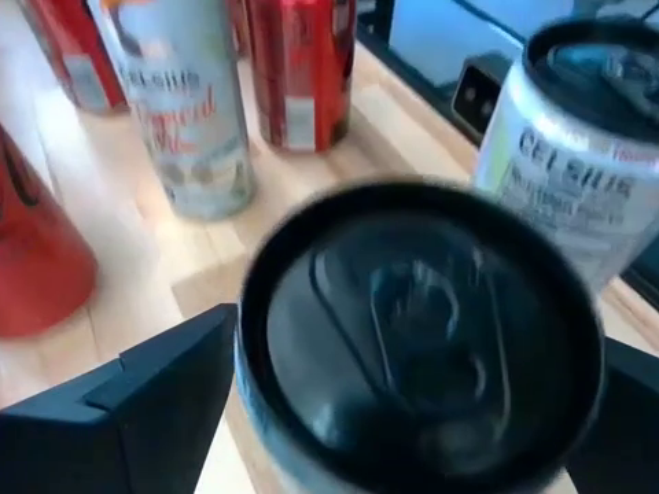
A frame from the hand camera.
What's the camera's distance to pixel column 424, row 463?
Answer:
~2.6 in.
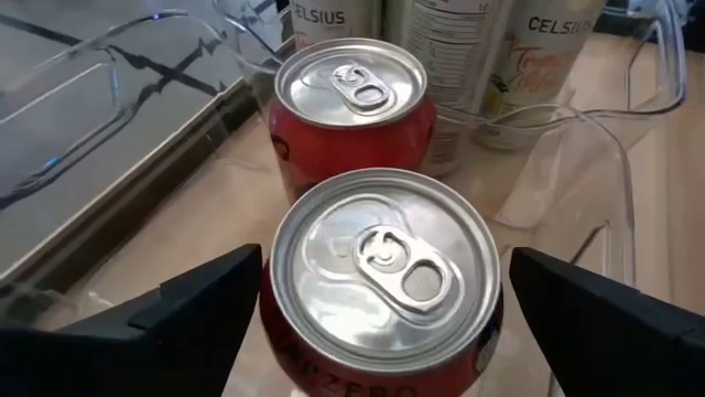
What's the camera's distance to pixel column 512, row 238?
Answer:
~9.4 in.
